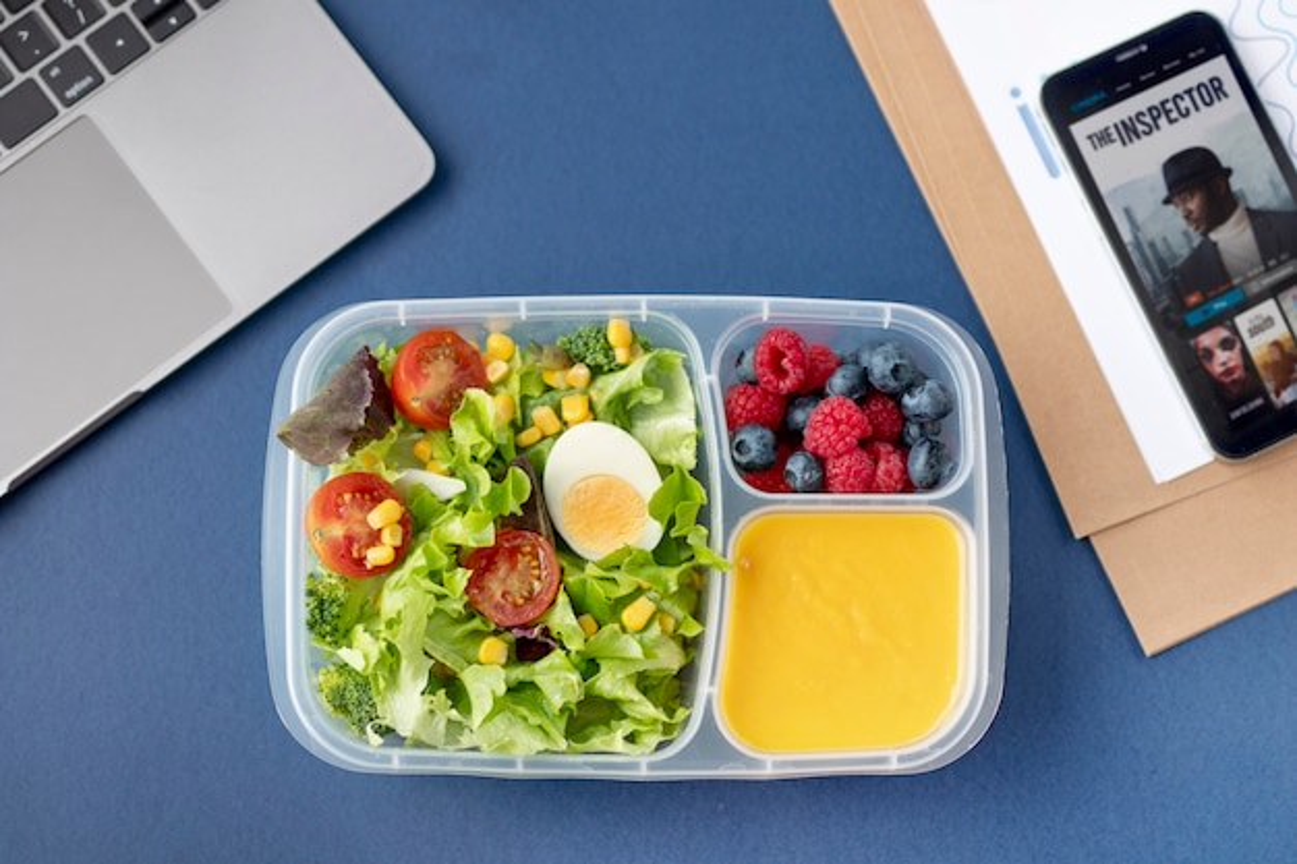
In reality, the sliced cherry tomato at (357, 525) is 0.03 m wide.
To fit around the green salad, the fingers should spread 0.13 m.
The real-world width of the yellow sauce is close to 0.09 m.
The width of the boiled egg half at (601, 490) is 0.04 m.
In the real world, the longest dimension of the clear plastic container is about 0.26 m.
